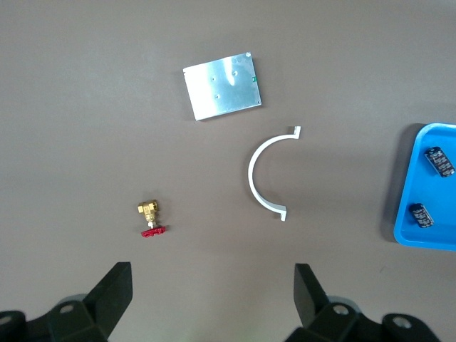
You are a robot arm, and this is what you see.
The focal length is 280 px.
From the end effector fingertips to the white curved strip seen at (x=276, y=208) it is 0.432 meters.
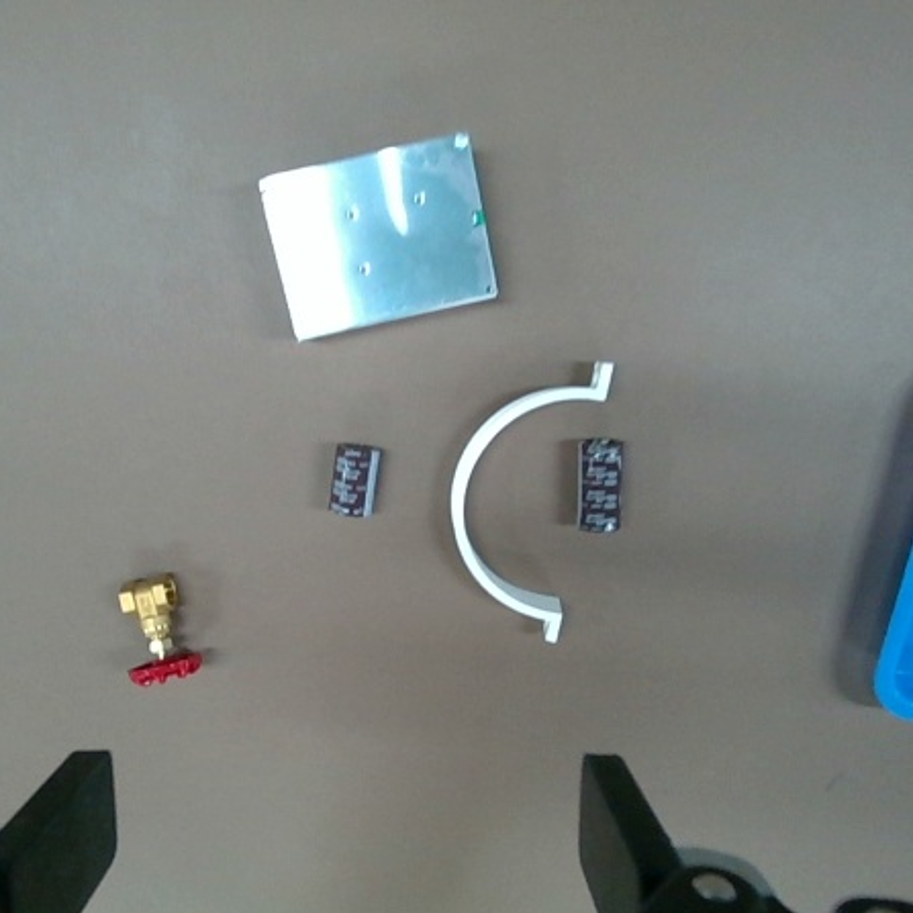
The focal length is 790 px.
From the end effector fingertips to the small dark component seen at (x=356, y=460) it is 0.378 meters.
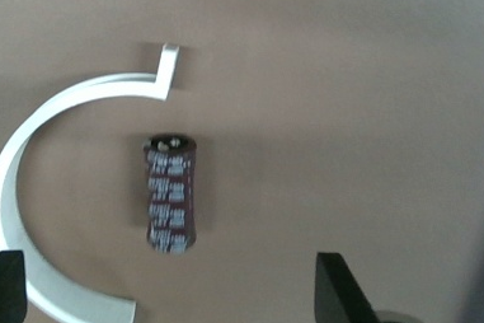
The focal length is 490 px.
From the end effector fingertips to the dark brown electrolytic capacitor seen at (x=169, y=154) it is 0.102 meters.
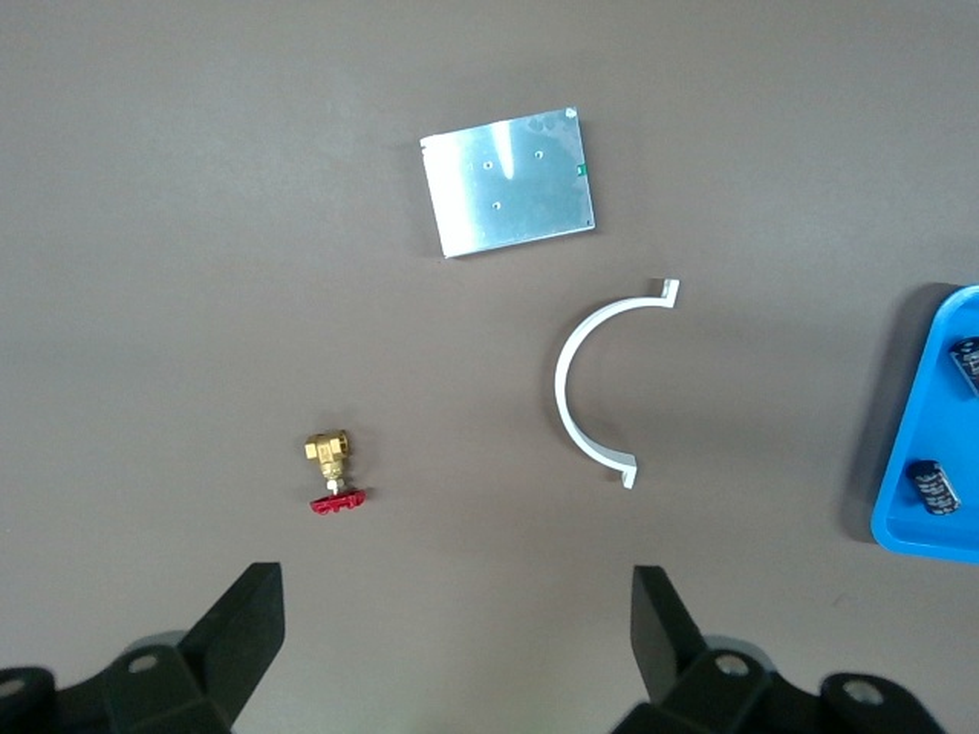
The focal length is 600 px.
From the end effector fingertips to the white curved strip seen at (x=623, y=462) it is 0.419 meters.
